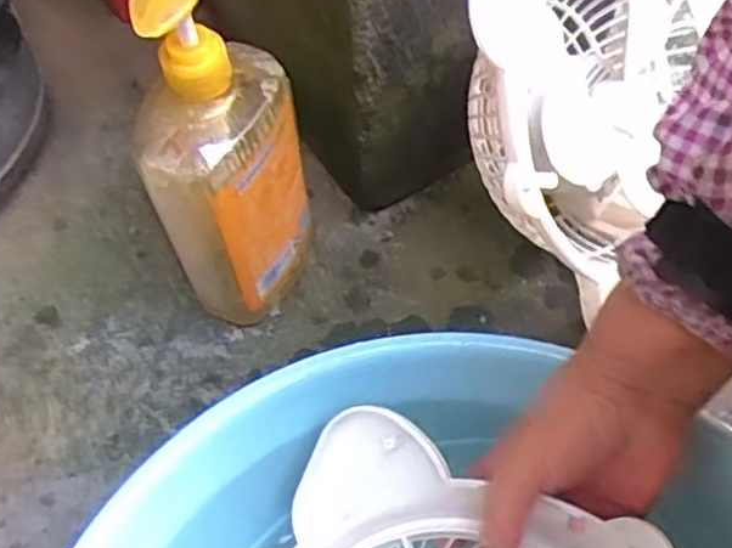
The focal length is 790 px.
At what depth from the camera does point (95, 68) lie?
0.73 meters

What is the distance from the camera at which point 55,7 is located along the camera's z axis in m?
0.75

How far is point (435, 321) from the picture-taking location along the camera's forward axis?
1.954 ft

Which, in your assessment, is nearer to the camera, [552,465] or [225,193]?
[552,465]

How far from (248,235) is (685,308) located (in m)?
0.28

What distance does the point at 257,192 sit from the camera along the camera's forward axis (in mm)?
491

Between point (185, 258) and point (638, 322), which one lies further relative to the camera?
point (185, 258)

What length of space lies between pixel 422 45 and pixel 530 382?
23.3 centimetres

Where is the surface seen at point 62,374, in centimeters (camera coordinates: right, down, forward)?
(-22.2, 7.4, 58.6)

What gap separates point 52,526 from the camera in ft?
1.73

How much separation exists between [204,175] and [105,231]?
246mm

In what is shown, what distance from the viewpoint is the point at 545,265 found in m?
0.61

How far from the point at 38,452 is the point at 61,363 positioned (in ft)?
0.22

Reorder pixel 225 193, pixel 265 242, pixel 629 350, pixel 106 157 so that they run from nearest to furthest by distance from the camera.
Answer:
pixel 629 350
pixel 225 193
pixel 265 242
pixel 106 157

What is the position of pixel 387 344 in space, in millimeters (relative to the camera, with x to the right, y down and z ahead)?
(12, 38, 427)

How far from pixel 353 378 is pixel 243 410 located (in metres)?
0.06

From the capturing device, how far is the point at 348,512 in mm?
407

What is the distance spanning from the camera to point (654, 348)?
1.081 feet

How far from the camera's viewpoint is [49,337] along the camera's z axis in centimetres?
60.3

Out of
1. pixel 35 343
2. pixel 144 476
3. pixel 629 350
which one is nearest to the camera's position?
pixel 629 350

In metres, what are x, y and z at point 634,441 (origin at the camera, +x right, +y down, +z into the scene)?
(0.119, 0.074, 0.346)

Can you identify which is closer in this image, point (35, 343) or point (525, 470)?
point (525, 470)

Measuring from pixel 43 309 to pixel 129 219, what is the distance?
0.10 meters
